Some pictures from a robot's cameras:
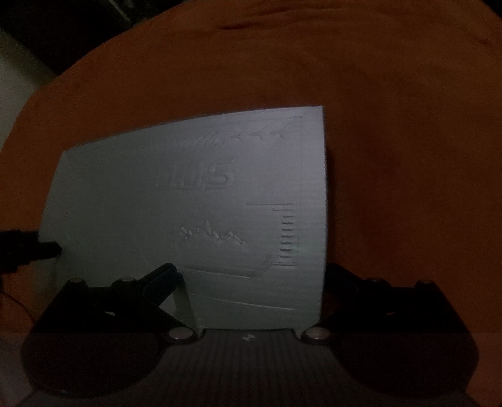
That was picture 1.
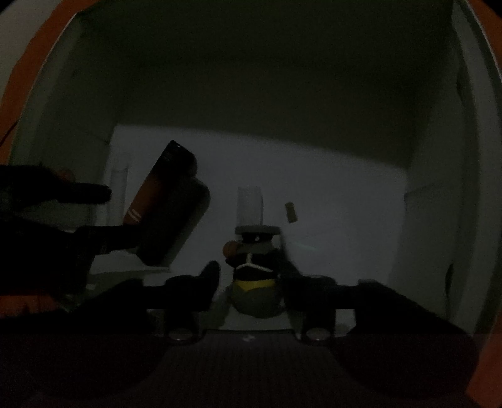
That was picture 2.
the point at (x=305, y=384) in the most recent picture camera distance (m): 0.039
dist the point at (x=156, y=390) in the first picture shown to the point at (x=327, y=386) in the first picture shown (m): 0.038
